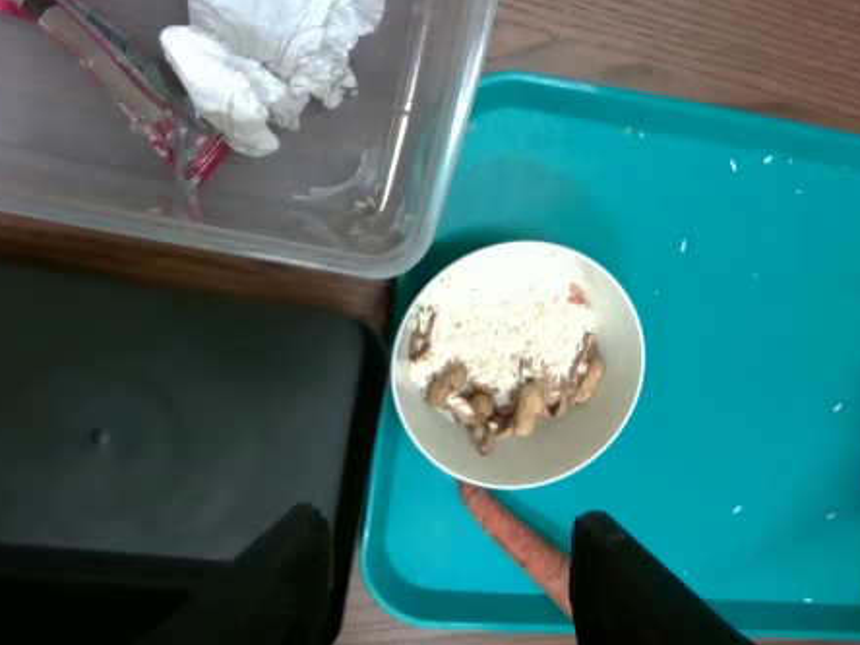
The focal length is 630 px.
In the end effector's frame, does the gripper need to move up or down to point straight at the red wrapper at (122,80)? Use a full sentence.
For pointing at the red wrapper at (122,80), the required vertical shift in the gripper frame is up.
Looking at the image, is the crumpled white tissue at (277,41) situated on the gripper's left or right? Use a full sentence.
From the hand's current position, the crumpled white tissue at (277,41) is to the left.
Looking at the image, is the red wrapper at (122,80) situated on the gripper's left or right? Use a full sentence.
From the hand's current position, the red wrapper at (122,80) is to the left.
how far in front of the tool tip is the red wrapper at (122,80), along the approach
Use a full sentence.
The remaining forward travel before the fingers are even with the red wrapper at (122,80) is 0.166 metres.
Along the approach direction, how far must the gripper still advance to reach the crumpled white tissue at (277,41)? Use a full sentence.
The gripper's remaining advance to be level with the crumpled white tissue at (277,41) is 0.205 metres.
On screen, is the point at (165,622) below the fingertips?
Yes.
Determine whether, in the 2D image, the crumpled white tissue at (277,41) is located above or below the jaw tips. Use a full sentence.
The crumpled white tissue at (277,41) appears above the jaw tips in the 2D image.
